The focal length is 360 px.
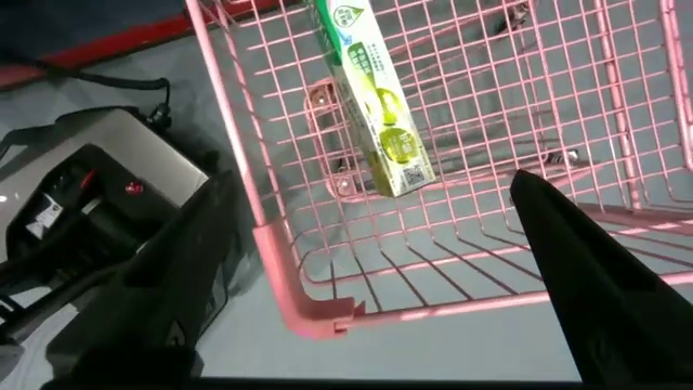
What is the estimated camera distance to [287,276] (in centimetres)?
25.3

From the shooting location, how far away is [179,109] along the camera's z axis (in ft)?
3.236

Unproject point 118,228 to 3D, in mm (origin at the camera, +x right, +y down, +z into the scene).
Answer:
(-483, 64, 779)

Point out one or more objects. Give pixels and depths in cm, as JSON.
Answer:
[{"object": "box", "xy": [373, 98], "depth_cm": 31.1}]

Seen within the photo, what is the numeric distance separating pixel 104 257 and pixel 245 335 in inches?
16.88

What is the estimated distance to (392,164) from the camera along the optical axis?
0.321m

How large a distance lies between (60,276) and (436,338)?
37.70 inches

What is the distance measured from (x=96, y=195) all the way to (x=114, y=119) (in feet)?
0.602

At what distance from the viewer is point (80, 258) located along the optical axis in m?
0.828

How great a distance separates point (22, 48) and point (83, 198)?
1.403ft

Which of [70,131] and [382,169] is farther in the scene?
[70,131]

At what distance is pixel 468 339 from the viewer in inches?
39.04

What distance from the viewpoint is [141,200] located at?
0.756 meters

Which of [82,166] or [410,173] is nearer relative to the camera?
[410,173]

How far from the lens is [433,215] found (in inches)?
36.56

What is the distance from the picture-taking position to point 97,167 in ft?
2.530

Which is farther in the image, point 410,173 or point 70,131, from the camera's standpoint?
point 70,131

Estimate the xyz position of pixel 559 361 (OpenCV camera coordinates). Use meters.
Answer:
(0.615, 0.454, 0.988)
